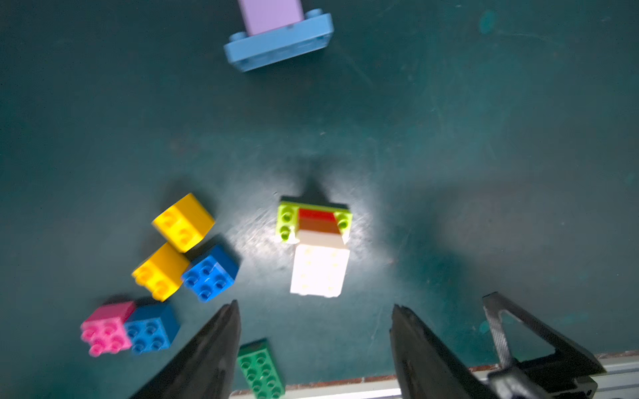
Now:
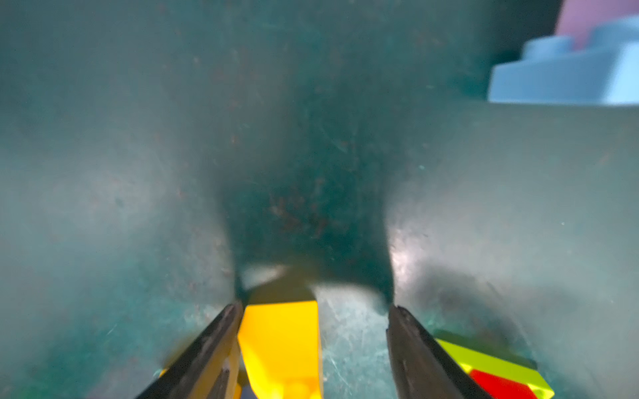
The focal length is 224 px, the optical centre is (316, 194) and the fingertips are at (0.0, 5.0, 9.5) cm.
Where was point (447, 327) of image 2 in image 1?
[289, 194]
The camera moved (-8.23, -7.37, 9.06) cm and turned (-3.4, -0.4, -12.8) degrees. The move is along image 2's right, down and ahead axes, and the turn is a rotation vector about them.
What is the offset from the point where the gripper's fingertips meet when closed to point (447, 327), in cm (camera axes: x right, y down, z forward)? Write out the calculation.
In image 1: (289, 194)
Lens distortion: small
With the camera's turn undone = (289, 194) rotated by (3.4, 0.4, 12.8) degrees = (293, 175)
Parallax in x = 293 - 447 = -154 px
Pixels from centre = 293 - 316 = -23 px
Depth = (focal length · move right - pixels from centre · move ahead) / parallax = (224 · (-8.23) - (-23) · 9.06) / (-154) = (-1843.52 - (-208.38)) / (-154) = -1635.14 / (-154) = 10.6 cm
Right of the camera ≈ 6.2 cm
Down from the camera ≈ 5.9 cm
Offset = (right, down, depth) - fingertips = (6.2, 5.9, 10.6) - (0.0, 5.0, 9.5) = (6.2, 0.9, 1.1) cm
Between the fingers? no
